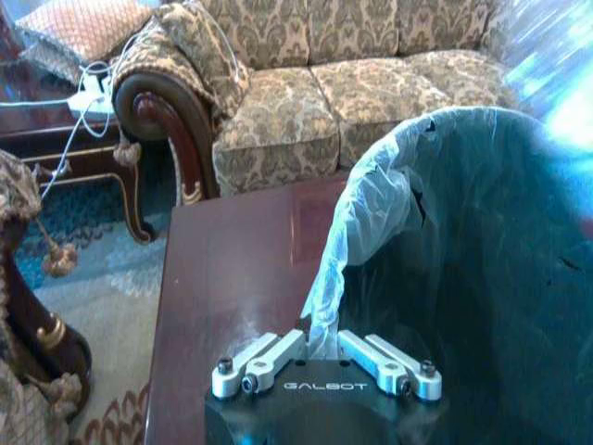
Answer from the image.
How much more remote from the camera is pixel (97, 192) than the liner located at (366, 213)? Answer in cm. 150.9 cm.
